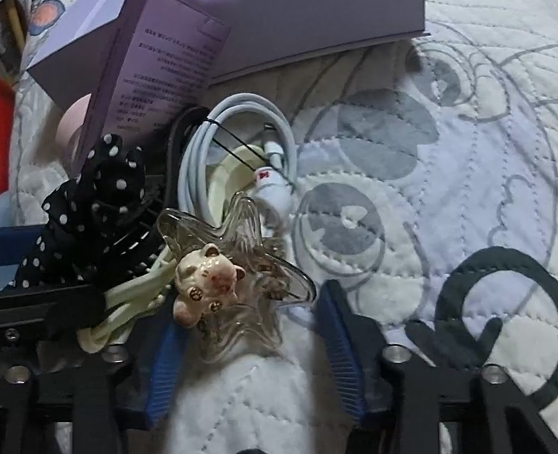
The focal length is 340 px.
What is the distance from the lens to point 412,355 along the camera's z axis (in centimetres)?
7.8

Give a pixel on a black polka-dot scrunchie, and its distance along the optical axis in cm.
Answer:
(96,201), 10.0 cm

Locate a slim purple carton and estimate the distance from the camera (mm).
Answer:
(163, 78), 126 mm

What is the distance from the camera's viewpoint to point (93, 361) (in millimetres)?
72

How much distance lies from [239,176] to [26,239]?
4.24 inches

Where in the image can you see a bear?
[224,290]

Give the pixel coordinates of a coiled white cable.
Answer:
(230, 145)

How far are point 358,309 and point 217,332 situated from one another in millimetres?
50

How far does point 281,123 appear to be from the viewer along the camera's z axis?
0.479ft

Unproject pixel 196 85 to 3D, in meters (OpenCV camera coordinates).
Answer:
(-0.038, -0.065, 0.146)

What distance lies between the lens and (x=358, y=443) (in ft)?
0.32

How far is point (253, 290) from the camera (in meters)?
0.11

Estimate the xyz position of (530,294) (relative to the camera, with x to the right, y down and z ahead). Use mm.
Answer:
(99, 29, 107)

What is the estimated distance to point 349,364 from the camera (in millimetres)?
81

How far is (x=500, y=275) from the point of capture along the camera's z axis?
0.11m

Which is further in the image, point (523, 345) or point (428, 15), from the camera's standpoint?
point (428, 15)

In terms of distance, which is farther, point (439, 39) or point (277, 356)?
point (439, 39)

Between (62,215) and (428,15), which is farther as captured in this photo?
(428,15)

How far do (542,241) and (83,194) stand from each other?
0.18m

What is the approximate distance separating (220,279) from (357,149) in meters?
0.09

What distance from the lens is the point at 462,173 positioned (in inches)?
5.36
